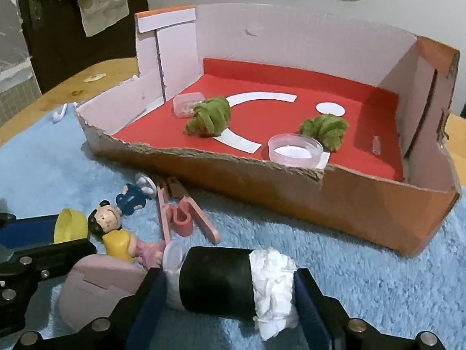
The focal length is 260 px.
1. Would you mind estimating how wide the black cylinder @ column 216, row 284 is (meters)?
Around 0.034 m across.
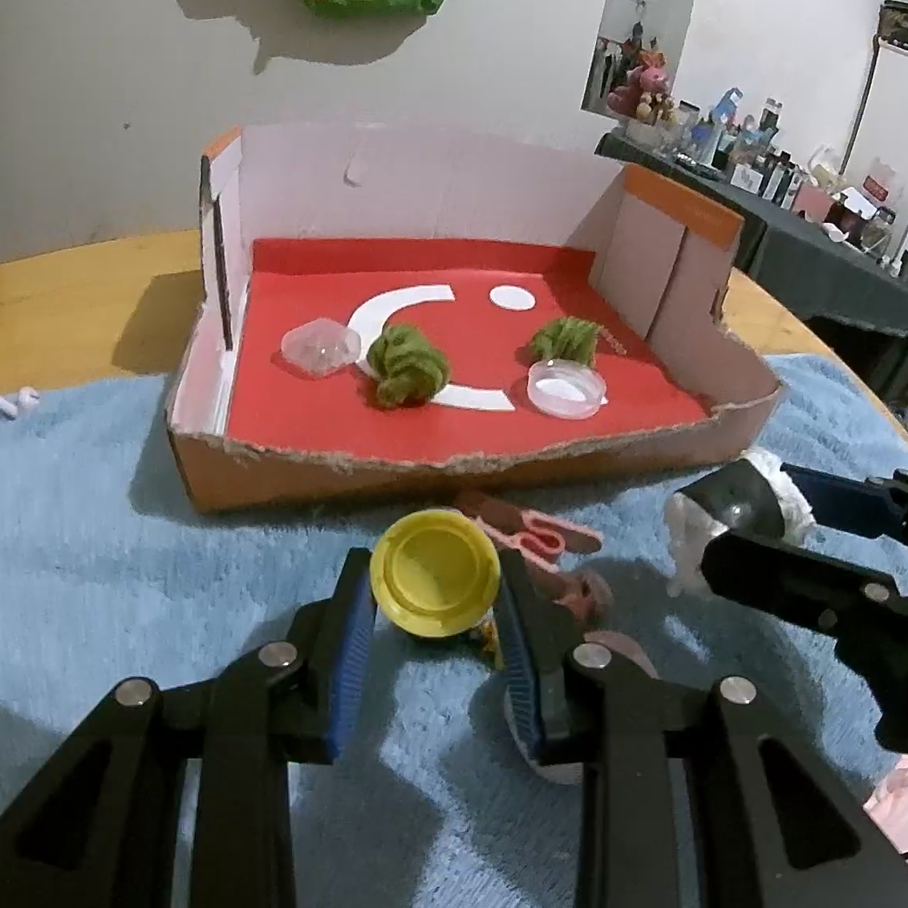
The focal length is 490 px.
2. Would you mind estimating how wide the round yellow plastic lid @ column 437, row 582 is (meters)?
Around 0.030 m across.
